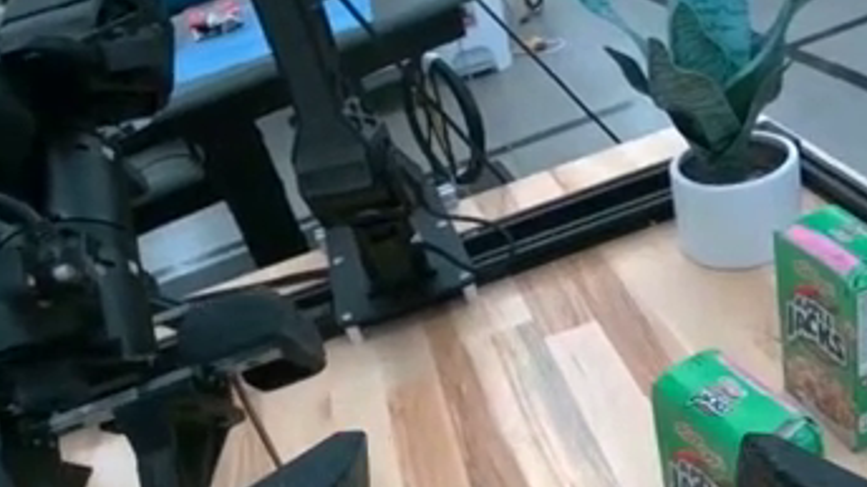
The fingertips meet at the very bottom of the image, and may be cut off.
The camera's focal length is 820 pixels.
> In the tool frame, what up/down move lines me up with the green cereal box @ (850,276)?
It's 6.4 cm down in the gripper's frame.
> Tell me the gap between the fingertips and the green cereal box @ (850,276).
Distance is 35.8 cm.
